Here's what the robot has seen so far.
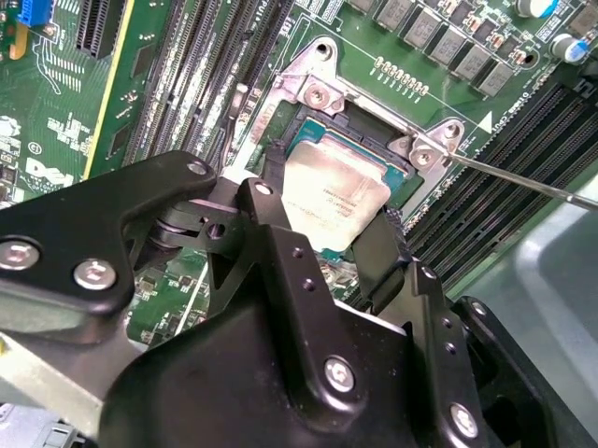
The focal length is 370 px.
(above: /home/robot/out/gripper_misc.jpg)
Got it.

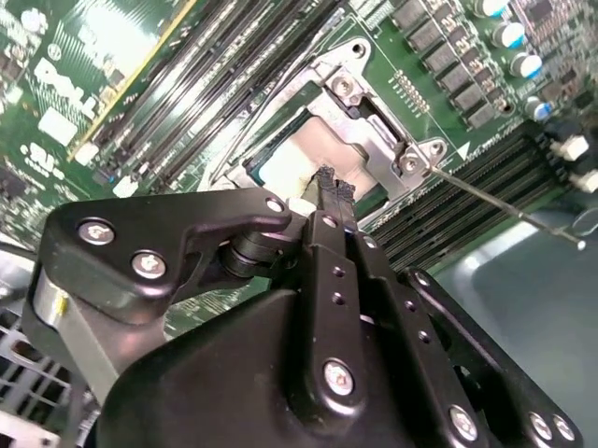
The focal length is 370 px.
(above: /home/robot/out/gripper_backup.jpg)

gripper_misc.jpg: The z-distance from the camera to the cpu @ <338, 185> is 140 millimetres.
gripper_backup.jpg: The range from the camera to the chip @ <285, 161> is 161 millimetres.
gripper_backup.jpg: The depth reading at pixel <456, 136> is 163 millimetres.
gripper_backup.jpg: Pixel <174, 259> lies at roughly 75 millimetres from the camera.
